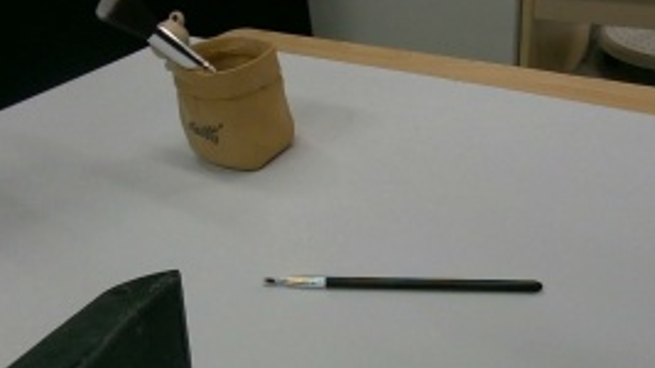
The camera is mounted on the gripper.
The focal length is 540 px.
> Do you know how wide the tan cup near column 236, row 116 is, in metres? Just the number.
0.076
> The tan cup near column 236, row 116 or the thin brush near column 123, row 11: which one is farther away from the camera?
tan cup
